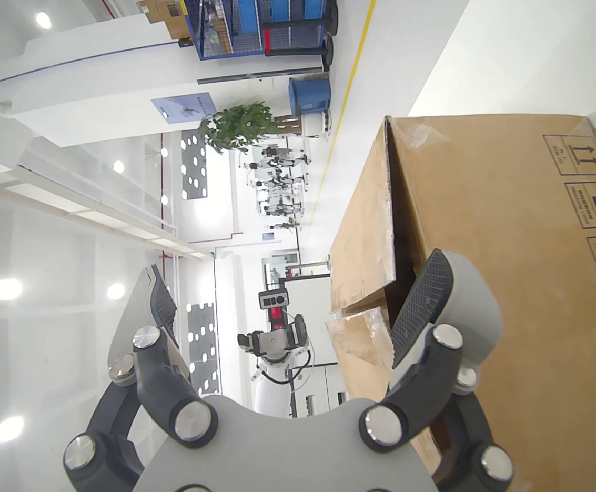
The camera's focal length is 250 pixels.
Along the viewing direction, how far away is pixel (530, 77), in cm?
It's about 22.5 cm away.
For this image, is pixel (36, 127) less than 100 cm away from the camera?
No.
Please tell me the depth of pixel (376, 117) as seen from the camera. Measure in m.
Pixel (376, 117) sits about 2.022 m away.
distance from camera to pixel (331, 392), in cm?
I'd estimate 98.5 cm.
